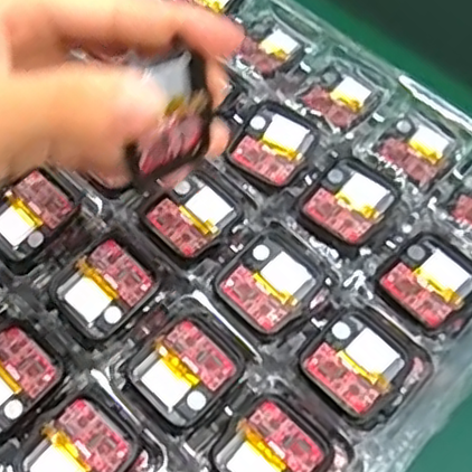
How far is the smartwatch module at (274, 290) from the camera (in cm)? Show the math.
Endpoints: (301, 254), (240, 317)
True span ≈ 3.9 cm
Span in the image = sqrt((301 - 240)^2 + (317 - 254)^2) = 88 px
Focal length ≈ 700 px
Distance from the camera = focal length * true span / span in the image = 700 * 3.9 / 88 = 31.0 cm
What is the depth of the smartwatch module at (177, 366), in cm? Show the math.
Endpoints: (147, 404), (223, 336)
True span ≈ 4.3 cm
Span in the image = sqrt((223 - 147)^2 + (404 - 336)^2) = 102 px
Distance from the camera = focal length * true span / span in the image = 700 * 4.3 / 102 = 29.5 cm
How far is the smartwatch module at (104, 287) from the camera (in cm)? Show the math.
Endpoints: (68, 321), (142, 253)
True span ≈ 4.5 cm
Span in the image = sqrt((142 - 68)^2 + (321 - 253)^2) = 100 px
Distance from the camera = focal length * true span / span in the image = 700 * 4.5 / 100 = 31.5 cm
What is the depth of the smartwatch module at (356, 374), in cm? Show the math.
Endpoints: (323, 333), (394, 397)
True span ≈ 4.1 cm
Span in the image = sqrt((394 - 323)^2 + (397 - 333)^2) = 96 px
Distance from the camera = focal length * true span / span in the image = 700 * 4.1 / 96 = 29.9 cm
